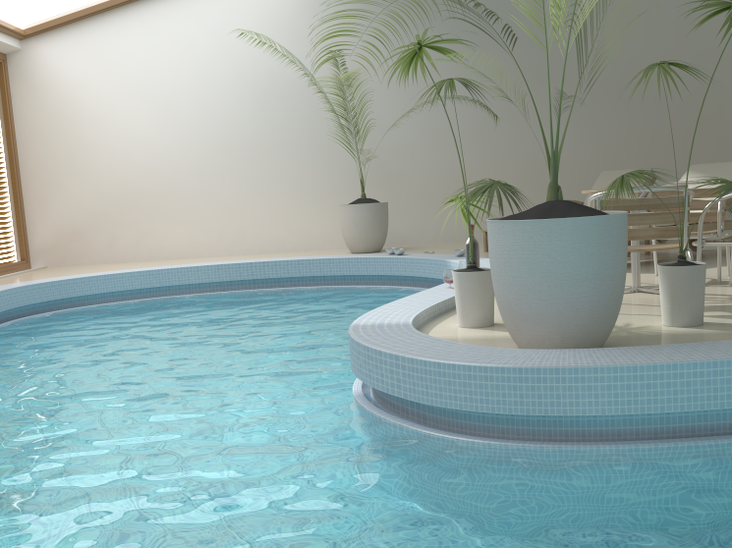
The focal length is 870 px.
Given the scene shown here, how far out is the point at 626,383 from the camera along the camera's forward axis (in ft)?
11.2

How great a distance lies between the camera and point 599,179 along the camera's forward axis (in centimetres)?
1043

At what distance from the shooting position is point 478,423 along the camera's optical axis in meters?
3.74

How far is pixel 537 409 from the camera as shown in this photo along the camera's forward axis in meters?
3.50

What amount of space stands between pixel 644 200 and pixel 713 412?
1927 millimetres

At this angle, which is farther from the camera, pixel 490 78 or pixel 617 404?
pixel 490 78

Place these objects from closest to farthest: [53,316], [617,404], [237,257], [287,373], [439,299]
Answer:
1. [617,404]
2. [287,373]
3. [439,299]
4. [53,316]
5. [237,257]

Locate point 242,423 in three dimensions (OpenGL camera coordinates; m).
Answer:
(-0.60, -0.72, -4.19)

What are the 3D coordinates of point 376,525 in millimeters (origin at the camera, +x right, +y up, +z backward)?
(35, -818, -2799)

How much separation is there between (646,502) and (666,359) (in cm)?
77

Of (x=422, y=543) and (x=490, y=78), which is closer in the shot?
(x=422, y=543)

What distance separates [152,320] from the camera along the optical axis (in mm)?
8116

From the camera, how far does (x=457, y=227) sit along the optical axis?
40.9 ft

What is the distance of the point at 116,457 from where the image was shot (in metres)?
3.77

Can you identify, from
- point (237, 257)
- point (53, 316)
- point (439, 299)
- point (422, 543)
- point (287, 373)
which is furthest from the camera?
point (237, 257)

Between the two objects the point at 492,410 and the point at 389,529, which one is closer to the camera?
the point at 389,529

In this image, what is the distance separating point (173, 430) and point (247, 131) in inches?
342

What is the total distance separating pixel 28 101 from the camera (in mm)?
12362

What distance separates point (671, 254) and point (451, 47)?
504cm

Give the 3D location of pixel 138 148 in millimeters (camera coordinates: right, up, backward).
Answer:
(-3218, 1765, -12407)

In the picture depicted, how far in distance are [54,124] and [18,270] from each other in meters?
2.12

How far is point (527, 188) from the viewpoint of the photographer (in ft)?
40.6

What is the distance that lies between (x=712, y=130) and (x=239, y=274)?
6.98 meters
